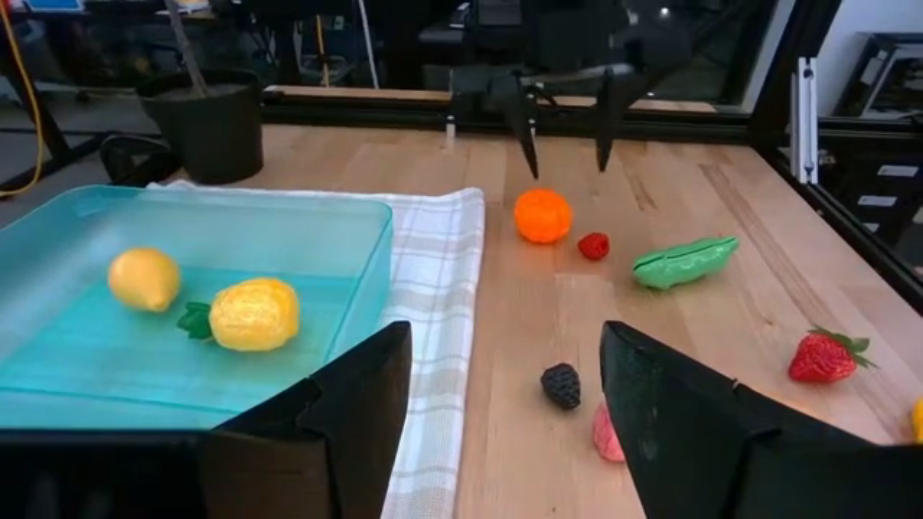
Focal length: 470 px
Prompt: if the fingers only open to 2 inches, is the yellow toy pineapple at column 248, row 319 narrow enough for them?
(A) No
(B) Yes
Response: (B)

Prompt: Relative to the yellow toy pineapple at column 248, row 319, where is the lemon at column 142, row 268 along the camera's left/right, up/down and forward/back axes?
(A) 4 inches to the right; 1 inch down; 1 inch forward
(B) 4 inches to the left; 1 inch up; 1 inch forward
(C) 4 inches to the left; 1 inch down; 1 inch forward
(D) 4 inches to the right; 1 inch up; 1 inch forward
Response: (B)

